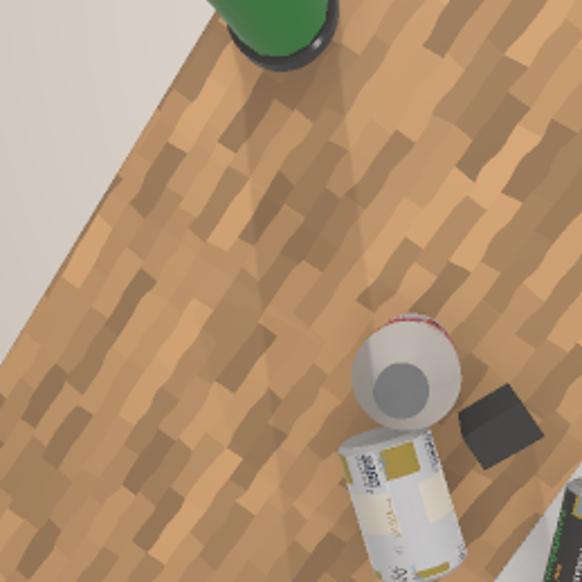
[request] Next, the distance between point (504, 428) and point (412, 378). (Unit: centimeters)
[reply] 13.0 centimetres.
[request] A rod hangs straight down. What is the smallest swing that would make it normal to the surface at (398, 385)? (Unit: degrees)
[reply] 0°.
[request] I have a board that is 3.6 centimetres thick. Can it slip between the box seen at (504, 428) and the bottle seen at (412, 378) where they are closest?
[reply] No.
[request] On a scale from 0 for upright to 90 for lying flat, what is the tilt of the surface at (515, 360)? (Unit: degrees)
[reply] 90°.
